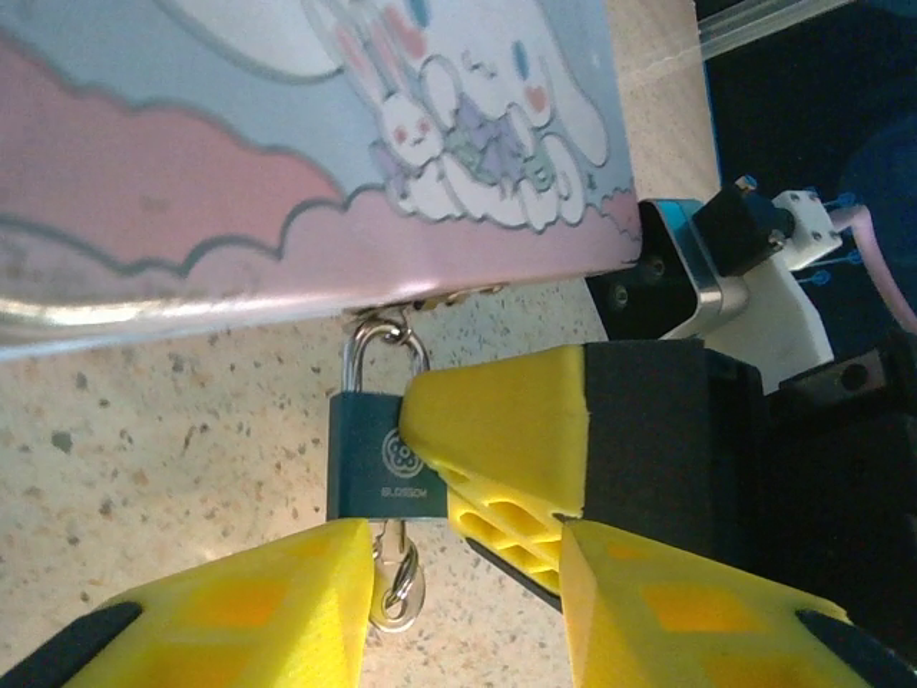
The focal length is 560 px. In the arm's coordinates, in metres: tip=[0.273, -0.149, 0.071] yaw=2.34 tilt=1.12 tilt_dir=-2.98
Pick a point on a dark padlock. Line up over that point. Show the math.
Dark padlock: pixel (380, 480)
Spot straight below the gripper: (372, 553)
Gap right in the image ≈ -0.001 m
Gap up in the image ≈ 0.013 m
Image right, in the arm's axes = (cos(yaw), sin(yaw)) = (cos(2.34), sin(2.34)) = (-0.696, 0.718)
Image up, in the arm's axes = (-sin(yaw), cos(yaw)) = (-0.718, -0.696)
Move = gap right × image right + gap up × image up = -0.001 × (-0.696, 0.718) + 0.013 × (-0.718, -0.696) = (-0.009, -0.010) m
New position = tip + move = (0.273, -0.149) + (-0.009, -0.010) = (0.264, -0.159) m
Distance to move = √((-0.009)² + (-0.010)²) = 0.013 m
Already lined up (within 0.02 m)? 0.013 < 0.02, so yes
